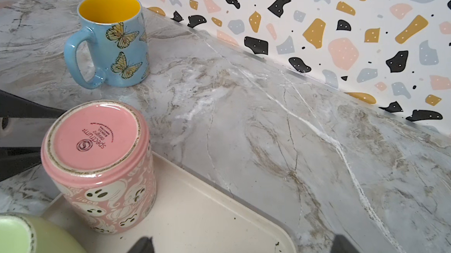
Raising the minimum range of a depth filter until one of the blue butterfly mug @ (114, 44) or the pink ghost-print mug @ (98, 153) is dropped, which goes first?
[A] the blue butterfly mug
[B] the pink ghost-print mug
B
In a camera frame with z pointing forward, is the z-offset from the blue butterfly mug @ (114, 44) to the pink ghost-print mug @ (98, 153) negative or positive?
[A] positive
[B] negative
B
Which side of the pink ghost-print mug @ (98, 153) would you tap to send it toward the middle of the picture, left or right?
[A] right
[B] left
B
